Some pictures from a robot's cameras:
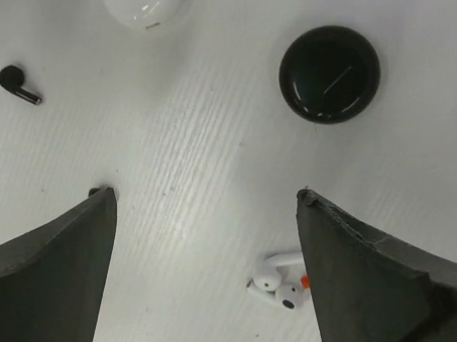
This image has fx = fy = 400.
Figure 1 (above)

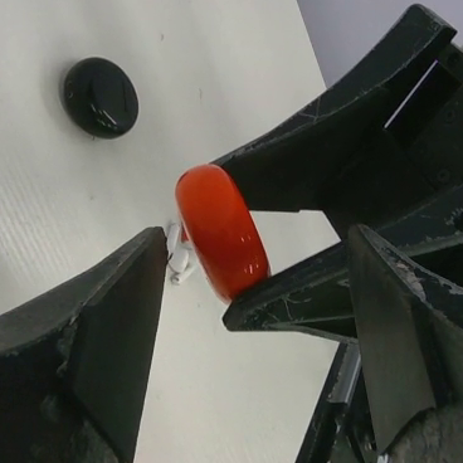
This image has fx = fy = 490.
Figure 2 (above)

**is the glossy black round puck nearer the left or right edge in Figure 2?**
Left.

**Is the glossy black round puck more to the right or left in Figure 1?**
Right.

